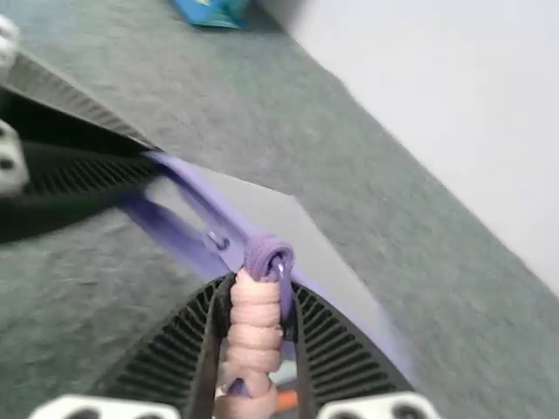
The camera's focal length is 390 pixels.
(1) I want to know how far the purple slider at (266,257) is from the camera.
Solution: 103 millimetres
(2) Tell me whether point (410,156) is closer to the camera than point (436,350). (yes/no)
Solution: no
(3) Camera-to-point (328,47) range?
Solution: 523 millimetres
(4) How far away from the viewer does point (408,354) sit?
Solution: 315 millimetres
